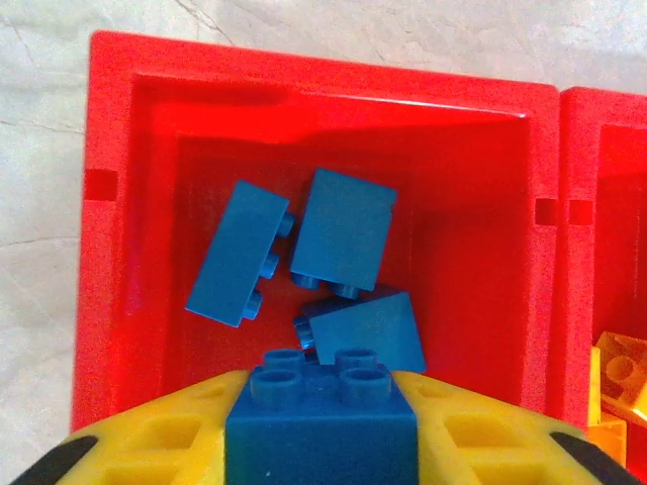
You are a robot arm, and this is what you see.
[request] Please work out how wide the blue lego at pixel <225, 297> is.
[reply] 2.3cm.
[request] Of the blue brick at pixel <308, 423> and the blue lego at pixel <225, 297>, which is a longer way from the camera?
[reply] The blue lego.
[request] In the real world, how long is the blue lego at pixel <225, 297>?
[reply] 4.7cm.
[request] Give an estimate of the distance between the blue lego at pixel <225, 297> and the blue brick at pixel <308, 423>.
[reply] 7.8cm.
